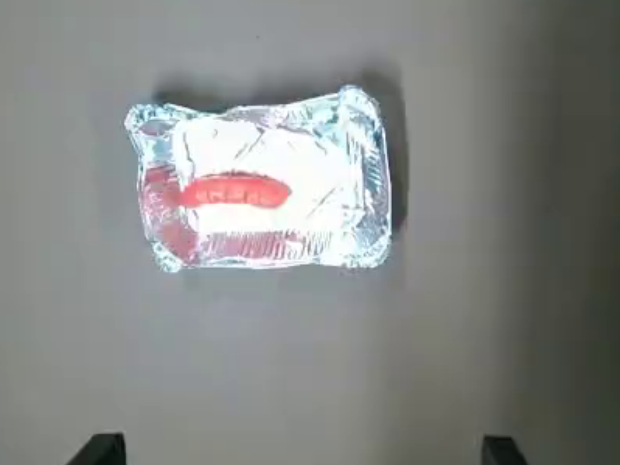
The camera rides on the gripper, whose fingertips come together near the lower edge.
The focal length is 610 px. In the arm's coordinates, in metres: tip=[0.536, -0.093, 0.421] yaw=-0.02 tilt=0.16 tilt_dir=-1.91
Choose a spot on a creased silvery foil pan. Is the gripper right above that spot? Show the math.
Creased silvery foil pan: at (255, 187)
Going straight down, the gripper lands at: (361, 179)
Offset right in the image ≈ -0.098 m
Offset up in the image ≈ -0.008 m
Image right, in the arm's axes = (cos(yaw), sin(yaw)) = (cos(-0.02), sin(-0.02)) = (1.000, -0.020)
Image up, in the arm's axes = (-sin(yaw), cos(yaw)) = (0.020, 1.000)
Move = offset right × image right + offset up × image up = -0.098 × (1.000, -0.020) + (-0.008) × (0.020, 1.000) = (-0.098, -0.006) m
New position = tip + move = (0.536, -0.093) + (-0.098, -0.006) = (0.438, -0.099) m
Length of the move = √((-0.098)² + (-0.006)²) = 0.098 m
Lined up (within 0.02 m)? 0.098 ≥ 0.02, so no
